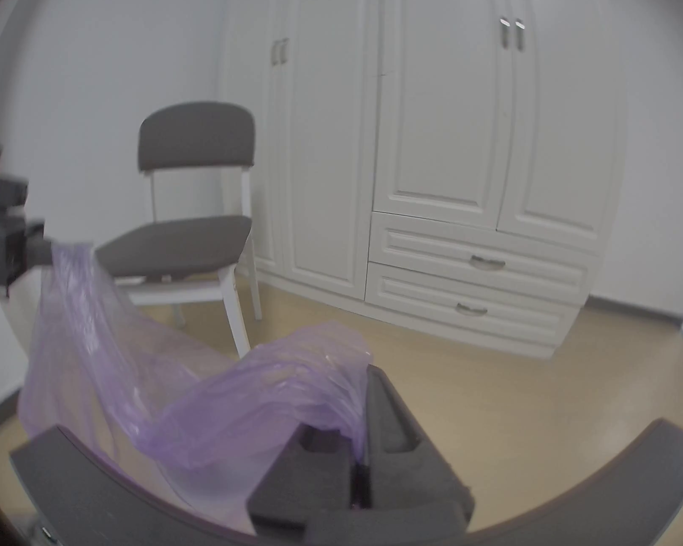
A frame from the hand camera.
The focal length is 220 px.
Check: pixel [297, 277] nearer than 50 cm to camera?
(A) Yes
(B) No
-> (B) No
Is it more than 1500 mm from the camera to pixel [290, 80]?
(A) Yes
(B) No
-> (B) No
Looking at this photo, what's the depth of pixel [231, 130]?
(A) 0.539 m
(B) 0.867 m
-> (A) 0.539 m
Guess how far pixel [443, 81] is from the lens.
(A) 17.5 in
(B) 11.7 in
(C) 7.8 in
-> (A) 17.5 in
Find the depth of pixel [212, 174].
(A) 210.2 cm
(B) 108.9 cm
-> (B) 108.9 cm
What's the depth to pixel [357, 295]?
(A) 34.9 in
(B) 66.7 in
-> (A) 34.9 in
